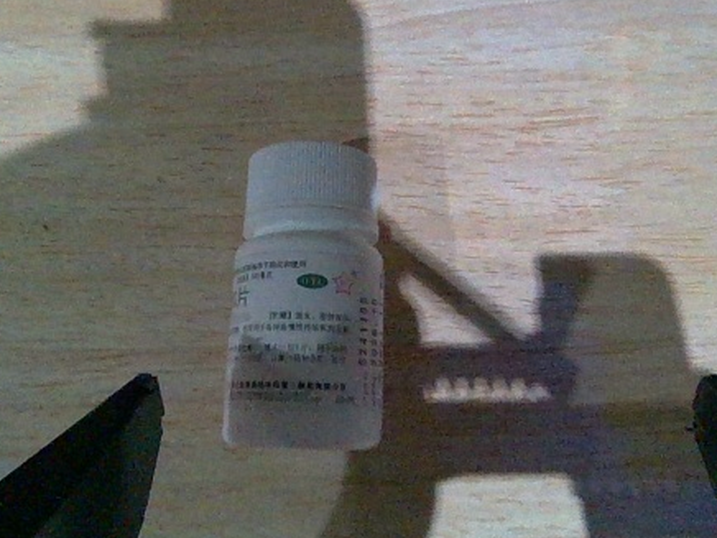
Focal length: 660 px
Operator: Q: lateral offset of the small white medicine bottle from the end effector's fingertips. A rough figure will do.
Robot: left: 19 millimetres
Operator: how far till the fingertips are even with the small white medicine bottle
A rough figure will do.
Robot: 22 millimetres
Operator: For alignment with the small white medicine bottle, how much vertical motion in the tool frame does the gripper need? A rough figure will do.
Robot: up: 3 millimetres
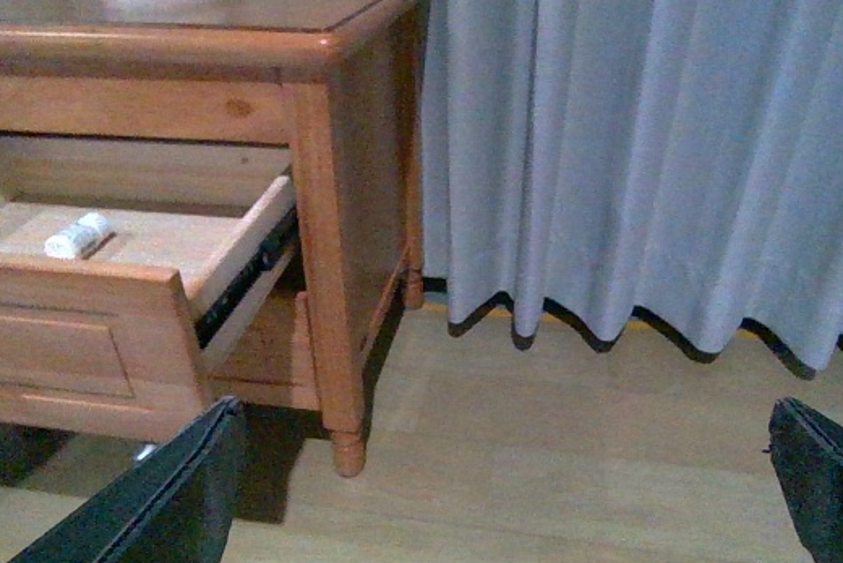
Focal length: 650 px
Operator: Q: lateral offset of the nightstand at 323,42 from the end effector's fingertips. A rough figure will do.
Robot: left: 103 millimetres
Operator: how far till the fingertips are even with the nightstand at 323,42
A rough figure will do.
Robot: 418 millimetres
